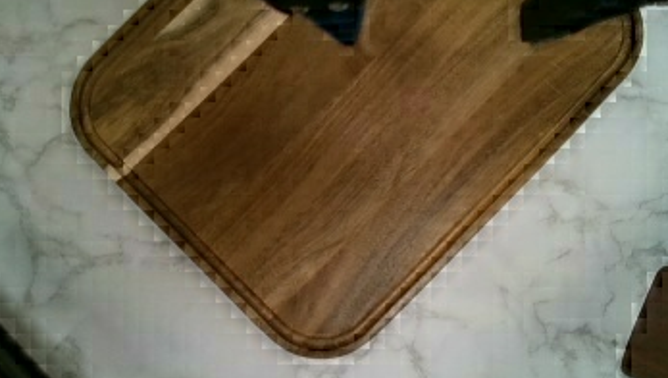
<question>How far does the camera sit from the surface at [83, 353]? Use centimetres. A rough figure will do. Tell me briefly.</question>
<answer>It's about 46 centimeters away.</answer>
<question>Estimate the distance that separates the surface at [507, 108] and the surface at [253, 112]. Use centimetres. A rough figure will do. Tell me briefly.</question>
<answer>They're about 20 centimeters apart.</answer>
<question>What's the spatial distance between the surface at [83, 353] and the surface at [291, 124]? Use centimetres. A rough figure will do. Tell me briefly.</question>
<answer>Close to 24 centimeters.</answer>
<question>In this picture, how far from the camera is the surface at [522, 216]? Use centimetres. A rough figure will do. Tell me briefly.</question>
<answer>Depth: 47 centimeters.</answer>
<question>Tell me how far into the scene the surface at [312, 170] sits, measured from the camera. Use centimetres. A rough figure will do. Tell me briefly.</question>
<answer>That's 46 centimeters.</answer>
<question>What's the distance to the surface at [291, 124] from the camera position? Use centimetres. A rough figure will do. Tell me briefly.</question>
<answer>That's 46 centimeters.</answer>
